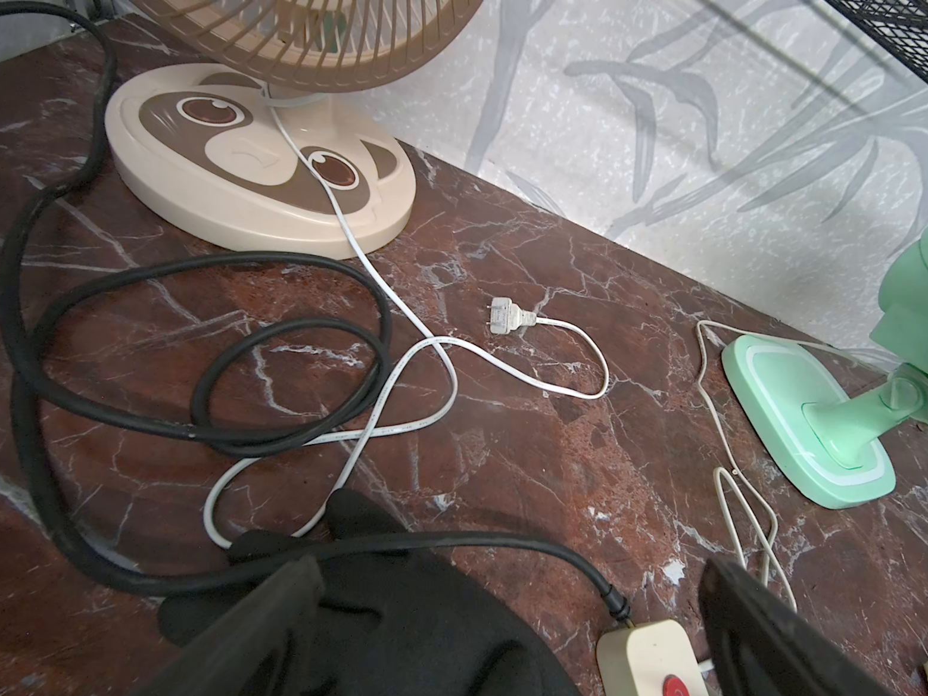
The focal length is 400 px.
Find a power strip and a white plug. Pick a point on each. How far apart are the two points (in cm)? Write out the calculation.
Power strip: at (648, 665), depth: about 21.0 cm
White plug: at (508, 316), depth: about 32.9 cm
Offset across the image: about 19.6 cm
Depth offset = 32.9 - 21.0 = 11.9 cm
Distance = sqrt(offset across the image^2 + depth offset^2) = sqrt(19.6^2 + 11.9^2) = 22.9 cm
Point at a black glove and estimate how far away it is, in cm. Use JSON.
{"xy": [417, 643], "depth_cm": 18.7}
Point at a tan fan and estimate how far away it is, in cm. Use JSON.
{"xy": [227, 144], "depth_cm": 29.2}
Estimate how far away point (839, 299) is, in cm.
61.3
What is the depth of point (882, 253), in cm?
55.6
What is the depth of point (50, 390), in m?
0.170
